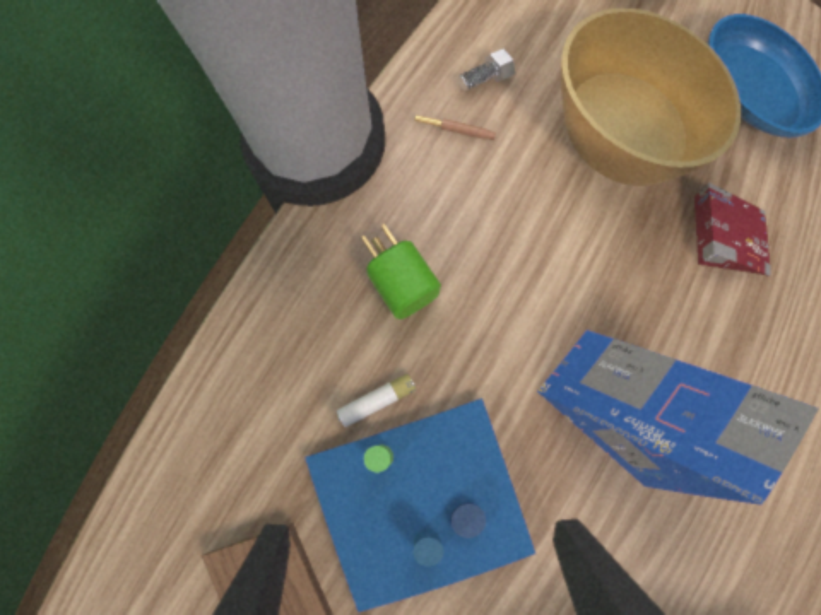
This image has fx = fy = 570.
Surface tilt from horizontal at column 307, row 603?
0 degrees
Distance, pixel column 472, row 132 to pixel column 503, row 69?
5 centimeters
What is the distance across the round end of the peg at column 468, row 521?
2 centimeters
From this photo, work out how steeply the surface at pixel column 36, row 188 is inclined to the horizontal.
90 degrees
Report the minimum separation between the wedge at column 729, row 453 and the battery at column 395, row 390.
7 centimeters
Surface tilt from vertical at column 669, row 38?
11 degrees
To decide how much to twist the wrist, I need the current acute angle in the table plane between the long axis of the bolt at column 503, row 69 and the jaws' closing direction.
30 degrees
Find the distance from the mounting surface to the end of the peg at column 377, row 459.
4 centimeters
